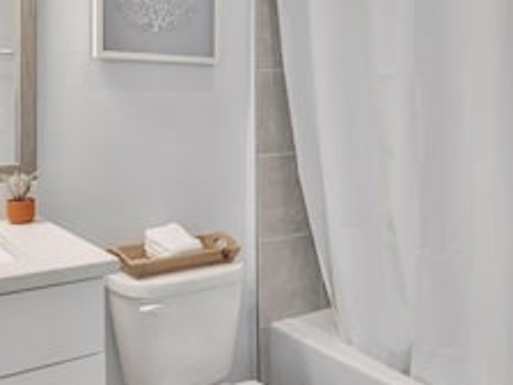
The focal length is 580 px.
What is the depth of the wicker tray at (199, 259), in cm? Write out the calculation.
Edges: (119, 263), (240, 248)
True size ≈ 33.0 cm
Size in pixels = √((240 - 119)² + (263 - 248)²) = 122 px
Depth = focal length × true size / size in pixels = 580 × 33.0 / 122 = 156.9 cm
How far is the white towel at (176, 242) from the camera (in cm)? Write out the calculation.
Edges: (144, 249), (199, 238)
True size ≈ 15.3 cm
Size in pixels = √((199 - 144)² + (249 - 238)²) = 56 px
Depth = focal length × true size / size in pixels = 580 × 15.3 / 56 = 158.5 cm
